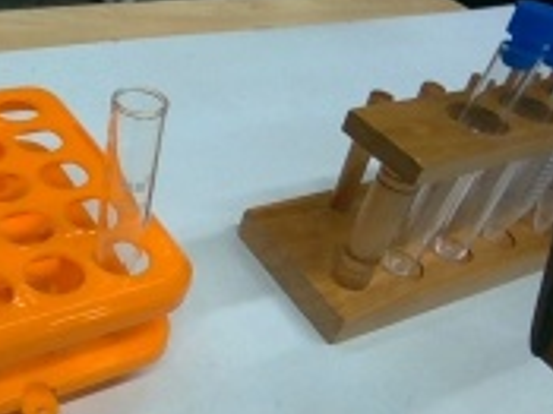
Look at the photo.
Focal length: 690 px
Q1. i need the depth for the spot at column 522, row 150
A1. 25.9 cm.

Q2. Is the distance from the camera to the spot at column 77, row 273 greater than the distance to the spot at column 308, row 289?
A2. No.

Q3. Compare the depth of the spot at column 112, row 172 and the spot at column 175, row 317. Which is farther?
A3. The spot at column 175, row 317.

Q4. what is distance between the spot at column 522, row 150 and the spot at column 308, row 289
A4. 9.1 cm.

